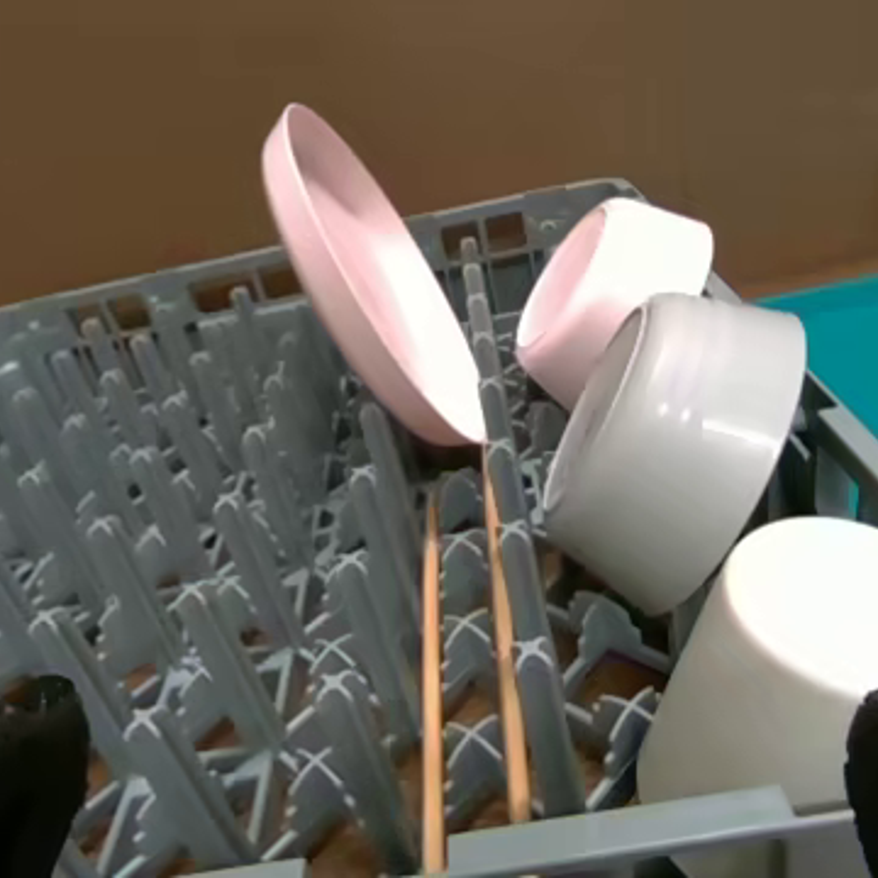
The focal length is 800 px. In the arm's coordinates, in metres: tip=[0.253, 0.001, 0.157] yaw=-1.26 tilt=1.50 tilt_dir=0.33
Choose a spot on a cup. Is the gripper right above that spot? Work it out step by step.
Cup: at (823, 647)
Where the gripper would land: below the image
Offset right in the image ≈ 0.066 m
Offset up in the image ≈ 0.059 m
Image right, in the arm's axes = (cos(yaw), sin(yaw)) = (cos(-1.26), sin(-1.26)) = (0.306, -0.952)
Image up, in the arm's axes = (-sin(yaw), cos(yaw)) = (0.952, 0.306)
Move = offset right × image right + offset up × image up = 0.066 × (0.306, -0.952) + 0.059 × (0.952, 0.306) = (0.076, -0.045) m
Target = tip + move = (0.253, 0.001) + (0.076, -0.045) = (0.329, -0.044) m
Distance to move = √(0.076² + (-0.045)²) = 0.088 m
Lined up (within 0.02 m)? 0.088 ≥ 0.02, so no
